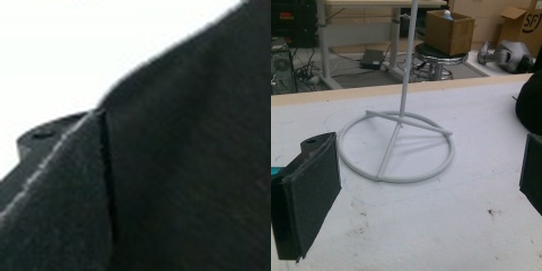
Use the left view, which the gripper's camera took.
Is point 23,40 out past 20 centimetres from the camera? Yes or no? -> yes
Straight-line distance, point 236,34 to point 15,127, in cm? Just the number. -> 18.1
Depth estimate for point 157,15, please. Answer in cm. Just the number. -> 37.4
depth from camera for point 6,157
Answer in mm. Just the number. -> 274
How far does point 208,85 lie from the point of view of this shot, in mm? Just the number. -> 126
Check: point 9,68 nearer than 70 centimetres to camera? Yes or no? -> yes
